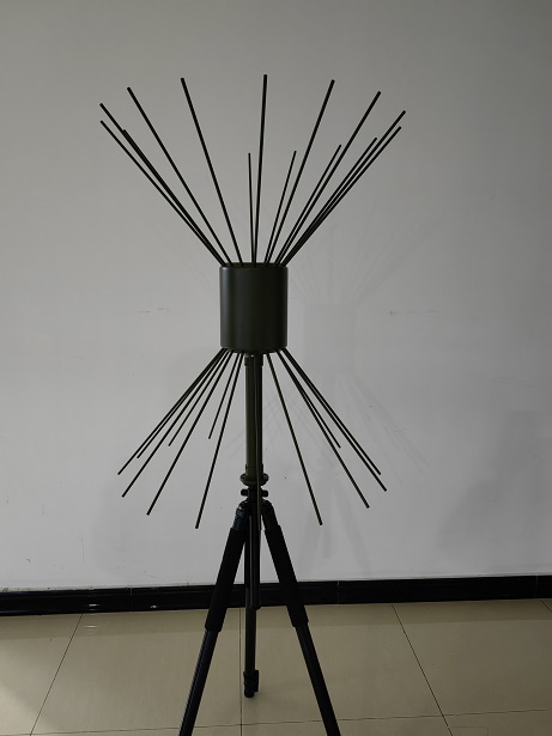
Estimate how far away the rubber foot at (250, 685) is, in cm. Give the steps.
Edge pixels: (250, 670), (251, 698)
Real span ≈ 8.6 cm
Span in the image = sqrt((251 - 250)^2 + (698 - 670)^2) = 28 px
Focal length ≈ 570 px
Depth = focal length * real span / span in the image = 570 * 8.6 / 28 = 175.1 cm
